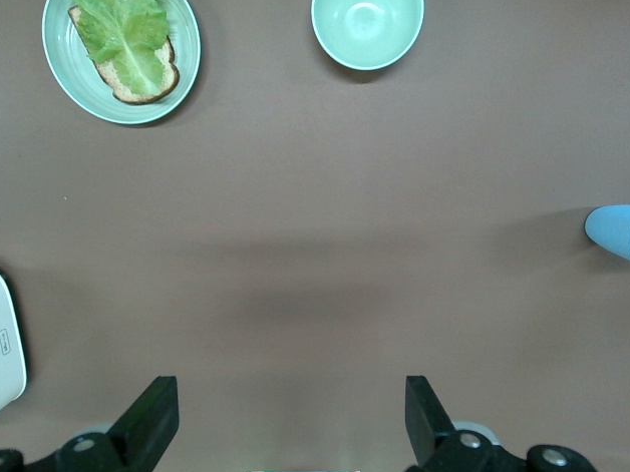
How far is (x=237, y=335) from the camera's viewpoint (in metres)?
0.61

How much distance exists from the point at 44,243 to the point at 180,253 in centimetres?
20.3

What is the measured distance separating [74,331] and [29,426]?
199 millimetres

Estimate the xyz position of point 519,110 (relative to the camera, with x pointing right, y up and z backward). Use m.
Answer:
(0.286, 0.176, -0.541)

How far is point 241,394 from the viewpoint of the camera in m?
0.64

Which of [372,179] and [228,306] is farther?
[228,306]

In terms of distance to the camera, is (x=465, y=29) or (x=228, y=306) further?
(x=228, y=306)

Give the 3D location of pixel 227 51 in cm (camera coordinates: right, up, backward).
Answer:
(-11.8, 24.9, -52.4)

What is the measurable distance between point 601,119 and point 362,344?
1.565 feet

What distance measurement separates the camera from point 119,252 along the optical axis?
583 millimetres

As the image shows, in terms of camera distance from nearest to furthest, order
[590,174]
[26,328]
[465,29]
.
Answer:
1. [465,29]
2. [590,174]
3. [26,328]

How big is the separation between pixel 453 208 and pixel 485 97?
0.16 meters

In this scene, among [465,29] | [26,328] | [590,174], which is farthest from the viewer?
[26,328]

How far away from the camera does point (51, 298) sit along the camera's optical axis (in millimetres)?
598

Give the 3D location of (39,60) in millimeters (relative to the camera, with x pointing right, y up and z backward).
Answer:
(-372, 237, -525)

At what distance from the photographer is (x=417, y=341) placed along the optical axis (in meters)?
0.62

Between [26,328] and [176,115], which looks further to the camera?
[26,328]

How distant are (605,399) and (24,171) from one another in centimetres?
97.9

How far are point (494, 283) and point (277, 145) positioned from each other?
1.275 ft

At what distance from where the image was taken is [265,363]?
623mm

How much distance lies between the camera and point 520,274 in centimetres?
59.3

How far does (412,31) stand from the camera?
489 millimetres

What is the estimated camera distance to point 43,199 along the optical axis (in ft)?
1.85
